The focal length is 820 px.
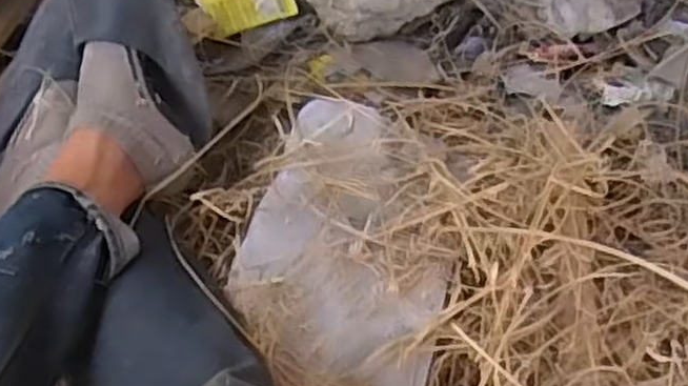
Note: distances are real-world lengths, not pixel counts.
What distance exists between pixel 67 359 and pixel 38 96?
0.308 metres

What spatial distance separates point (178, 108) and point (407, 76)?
1.079 ft

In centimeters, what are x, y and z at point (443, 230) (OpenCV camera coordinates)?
(9.4, 3.6, 78.3)

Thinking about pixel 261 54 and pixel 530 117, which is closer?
pixel 530 117

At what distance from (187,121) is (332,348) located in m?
0.281

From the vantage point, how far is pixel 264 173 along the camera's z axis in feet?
2.759

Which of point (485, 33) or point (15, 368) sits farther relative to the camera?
point (485, 33)

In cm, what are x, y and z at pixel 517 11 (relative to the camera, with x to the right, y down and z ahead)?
(23.6, -24.8, 111.6)

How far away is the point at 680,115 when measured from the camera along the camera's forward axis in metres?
1.062

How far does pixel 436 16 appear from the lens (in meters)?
1.078

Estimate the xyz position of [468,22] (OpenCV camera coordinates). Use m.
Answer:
(0.168, -0.230, 1.105)

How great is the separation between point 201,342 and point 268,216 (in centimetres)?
20.3

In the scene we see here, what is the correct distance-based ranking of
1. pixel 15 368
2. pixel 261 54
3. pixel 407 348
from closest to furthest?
1. pixel 15 368
2. pixel 407 348
3. pixel 261 54

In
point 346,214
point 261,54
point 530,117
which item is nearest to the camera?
point 346,214

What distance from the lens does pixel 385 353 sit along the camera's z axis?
2.360 feet

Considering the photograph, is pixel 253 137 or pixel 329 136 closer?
pixel 329 136

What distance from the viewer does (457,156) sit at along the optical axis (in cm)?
87.9

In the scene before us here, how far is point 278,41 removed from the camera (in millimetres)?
1065

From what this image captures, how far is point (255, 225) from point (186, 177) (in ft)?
0.326

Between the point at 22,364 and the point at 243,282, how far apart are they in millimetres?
220

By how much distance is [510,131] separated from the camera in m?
0.925

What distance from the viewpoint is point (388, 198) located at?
0.786 metres

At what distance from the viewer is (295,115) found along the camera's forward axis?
0.881 meters
